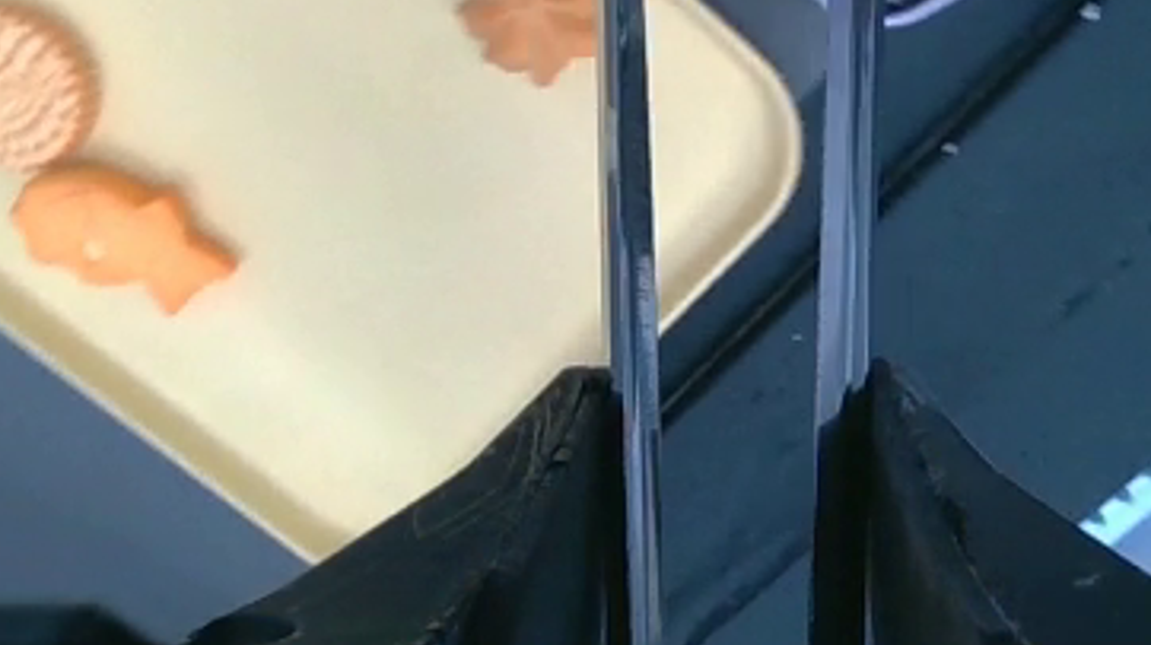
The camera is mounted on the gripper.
If this photo were mirrored top-to-bottom, would the orange fish-shaped cookie at pixel 109,227 appear on the left or right of the orange flower cookie at pixel 532,11?
left
Suppose the image is mirrored across its vertical midline. Is the orange fish-shaped cookie at pixel 109,227 then left or right of centre?
right
